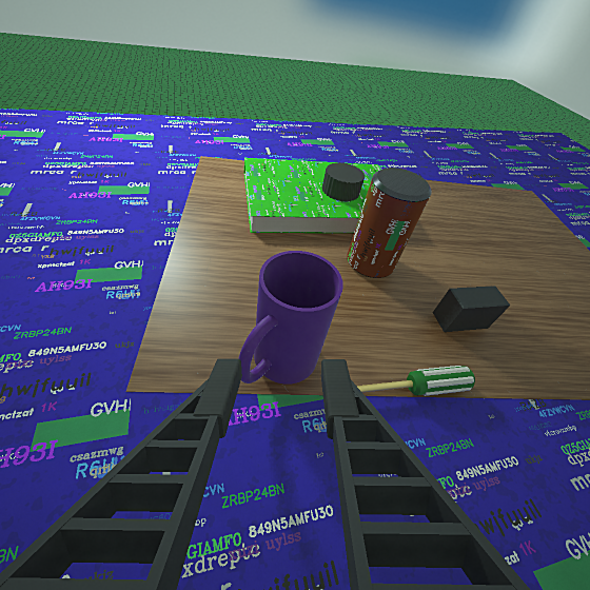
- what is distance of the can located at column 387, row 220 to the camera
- 36.1 cm
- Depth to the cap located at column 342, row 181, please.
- 46.8 cm
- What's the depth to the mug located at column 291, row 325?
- 24.4 cm
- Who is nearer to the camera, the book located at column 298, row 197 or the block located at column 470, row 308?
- The block
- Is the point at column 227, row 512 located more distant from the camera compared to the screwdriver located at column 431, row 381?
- No
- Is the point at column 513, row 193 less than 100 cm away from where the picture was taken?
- Yes
